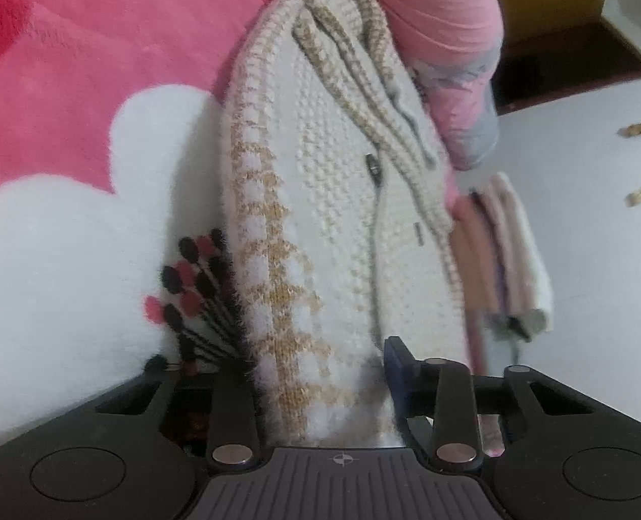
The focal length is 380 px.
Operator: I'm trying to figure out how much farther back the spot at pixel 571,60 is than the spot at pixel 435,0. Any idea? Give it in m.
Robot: by 1.364 m
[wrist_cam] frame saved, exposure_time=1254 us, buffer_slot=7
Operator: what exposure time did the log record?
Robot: 1254 us
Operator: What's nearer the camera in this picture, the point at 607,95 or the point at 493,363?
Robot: The point at 493,363 is closer to the camera.
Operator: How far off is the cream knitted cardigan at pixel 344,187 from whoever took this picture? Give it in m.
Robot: Its depth is about 0.270 m.
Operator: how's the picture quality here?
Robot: it's a bit soft and grainy, but the lighting is good enough to make out the main things.
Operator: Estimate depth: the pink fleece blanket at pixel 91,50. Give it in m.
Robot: Approximately 0.106 m.
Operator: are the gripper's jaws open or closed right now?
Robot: open
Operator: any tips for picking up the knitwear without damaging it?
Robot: grip a thick fold gently, don't snag the knit
